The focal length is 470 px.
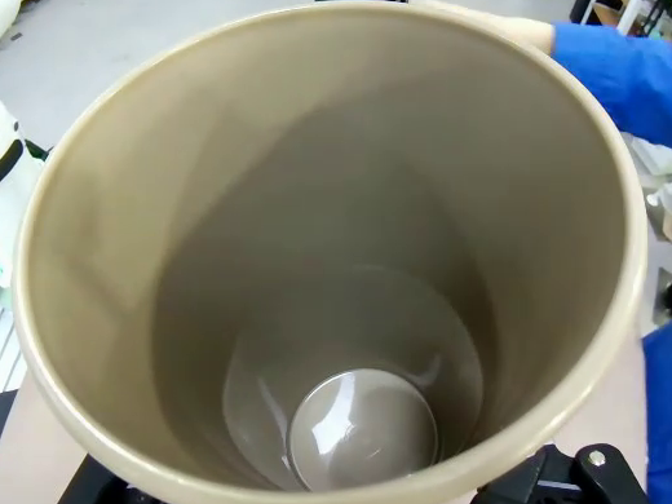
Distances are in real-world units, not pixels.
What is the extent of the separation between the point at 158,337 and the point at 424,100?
96 mm

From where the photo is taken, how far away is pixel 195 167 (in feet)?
0.407

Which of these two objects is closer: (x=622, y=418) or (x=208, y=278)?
(x=208, y=278)

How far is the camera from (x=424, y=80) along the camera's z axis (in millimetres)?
117

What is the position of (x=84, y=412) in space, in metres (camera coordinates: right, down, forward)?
(-0.039, 0.025, 0.063)

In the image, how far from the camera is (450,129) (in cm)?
12.1

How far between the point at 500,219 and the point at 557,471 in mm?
67

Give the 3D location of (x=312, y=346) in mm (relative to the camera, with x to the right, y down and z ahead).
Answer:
(-9, 35, 171)

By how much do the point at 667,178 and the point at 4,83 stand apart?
10.626ft

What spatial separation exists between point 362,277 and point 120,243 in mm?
83

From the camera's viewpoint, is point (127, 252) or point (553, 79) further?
point (127, 252)

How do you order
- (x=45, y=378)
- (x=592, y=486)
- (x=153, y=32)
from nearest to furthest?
(x=45, y=378) → (x=592, y=486) → (x=153, y=32)

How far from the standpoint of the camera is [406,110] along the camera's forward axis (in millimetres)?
124

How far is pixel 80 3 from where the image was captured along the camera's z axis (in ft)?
7.348

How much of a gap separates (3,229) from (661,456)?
30.16 inches

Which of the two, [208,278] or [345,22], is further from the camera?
[208,278]

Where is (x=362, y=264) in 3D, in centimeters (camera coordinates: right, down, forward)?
(0.9, 0.4, 15.9)

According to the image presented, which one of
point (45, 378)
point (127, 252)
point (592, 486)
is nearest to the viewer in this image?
point (45, 378)

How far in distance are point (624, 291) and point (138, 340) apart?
0.351ft

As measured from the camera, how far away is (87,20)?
213.0 centimetres

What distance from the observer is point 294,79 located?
0.122 metres

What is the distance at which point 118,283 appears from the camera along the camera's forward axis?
0.350 ft

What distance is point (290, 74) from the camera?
121 millimetres
